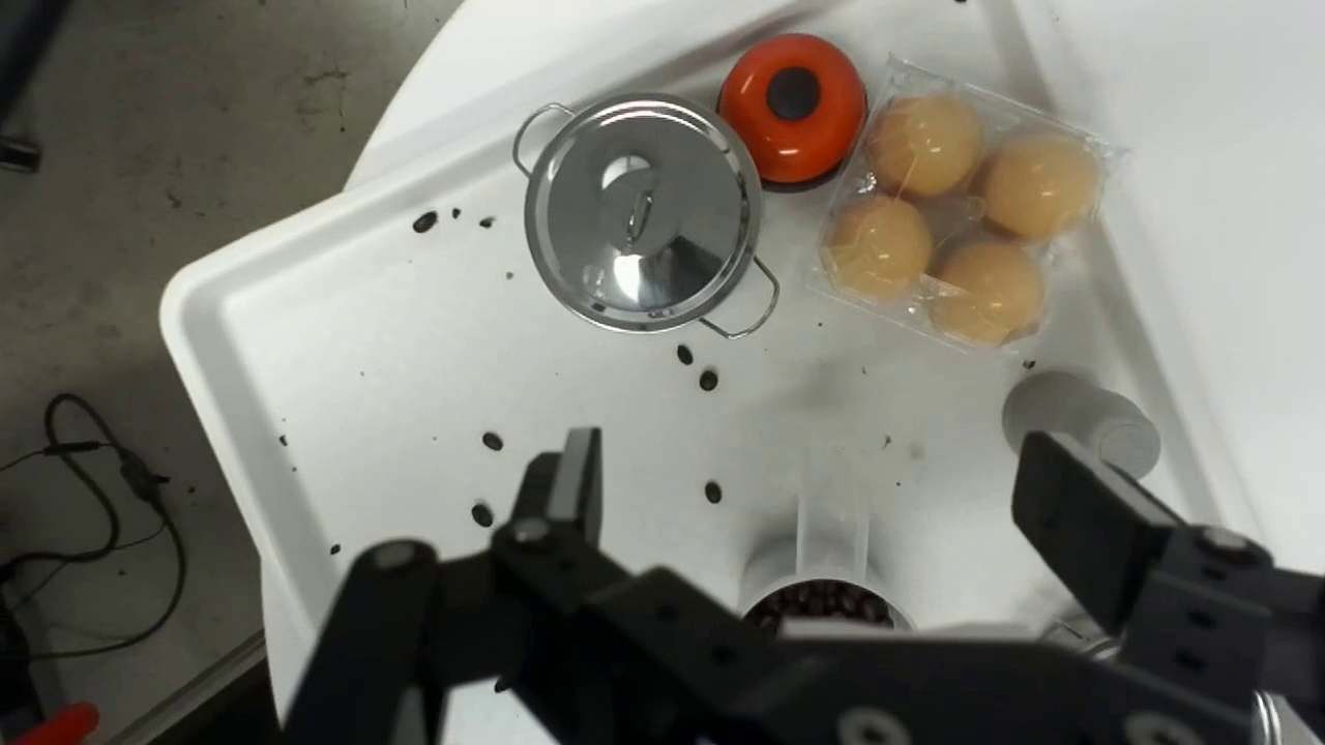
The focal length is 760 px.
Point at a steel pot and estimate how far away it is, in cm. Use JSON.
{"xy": [642, 198], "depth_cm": 31.2}
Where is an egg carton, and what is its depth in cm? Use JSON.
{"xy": [973, 179], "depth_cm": 32.2}
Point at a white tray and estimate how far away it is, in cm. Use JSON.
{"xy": [360, 343], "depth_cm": 40.4}
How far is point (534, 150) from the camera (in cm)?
37.6
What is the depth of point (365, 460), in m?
0.41
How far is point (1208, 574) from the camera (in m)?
0.11
